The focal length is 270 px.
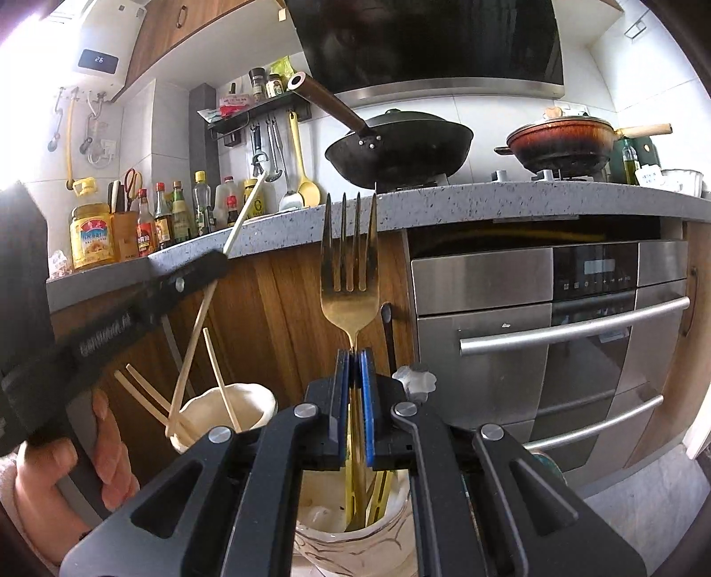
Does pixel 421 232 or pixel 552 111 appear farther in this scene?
pixel 552 111

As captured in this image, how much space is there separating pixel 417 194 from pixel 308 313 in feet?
0.72

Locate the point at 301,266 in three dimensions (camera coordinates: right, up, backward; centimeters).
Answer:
(-7.0, 3.4, -37.3)

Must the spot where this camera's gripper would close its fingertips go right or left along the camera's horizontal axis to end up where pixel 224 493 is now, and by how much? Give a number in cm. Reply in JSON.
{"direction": "left", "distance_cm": 3.3}

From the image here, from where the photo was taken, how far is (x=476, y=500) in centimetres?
5.3

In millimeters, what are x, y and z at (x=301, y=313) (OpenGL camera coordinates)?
(-73, -33, -392)

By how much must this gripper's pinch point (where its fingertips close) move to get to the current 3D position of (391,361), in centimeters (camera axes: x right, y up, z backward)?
(5.1, -5.7, -22.7)

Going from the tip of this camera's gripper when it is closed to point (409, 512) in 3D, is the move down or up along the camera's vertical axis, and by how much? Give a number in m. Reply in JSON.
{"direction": "down", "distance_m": 0.093}

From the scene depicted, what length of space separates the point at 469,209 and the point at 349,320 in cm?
23.0

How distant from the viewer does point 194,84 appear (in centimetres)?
77.6

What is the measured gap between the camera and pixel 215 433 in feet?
0.21

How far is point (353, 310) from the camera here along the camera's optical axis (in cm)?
12.9

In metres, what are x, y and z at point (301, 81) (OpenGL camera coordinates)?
(-0.066, 0.276, -0.278)

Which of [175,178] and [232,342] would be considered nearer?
[232,342]

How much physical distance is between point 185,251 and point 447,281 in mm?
396

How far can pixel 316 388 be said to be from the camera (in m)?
0.09

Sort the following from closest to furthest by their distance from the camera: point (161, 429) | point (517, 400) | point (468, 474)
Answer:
point (468, 474), point (517, 400), point (161, 429)

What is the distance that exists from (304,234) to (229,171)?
0.86m

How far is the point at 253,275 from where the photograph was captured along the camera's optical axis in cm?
39.3

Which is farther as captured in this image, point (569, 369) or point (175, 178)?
point (175, 178)

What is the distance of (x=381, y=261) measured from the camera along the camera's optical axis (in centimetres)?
34.7

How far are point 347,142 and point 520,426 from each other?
62.5 cm

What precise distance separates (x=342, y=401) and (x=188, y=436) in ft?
0.46

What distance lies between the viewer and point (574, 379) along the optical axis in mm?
323

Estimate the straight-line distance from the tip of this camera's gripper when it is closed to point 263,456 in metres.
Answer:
0.08

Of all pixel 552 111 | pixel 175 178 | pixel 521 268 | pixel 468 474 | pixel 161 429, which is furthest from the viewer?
pixel 175 178

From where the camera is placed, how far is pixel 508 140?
545mm
